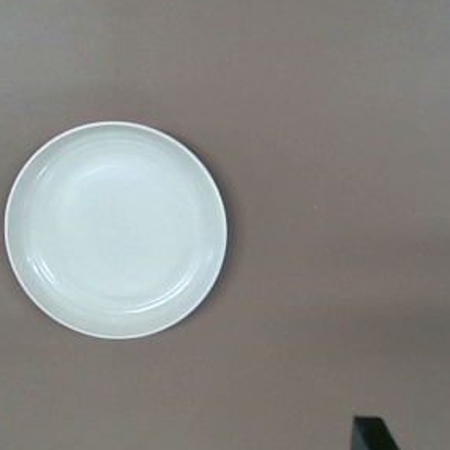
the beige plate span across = 201 millimetres
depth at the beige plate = 564 millimetres
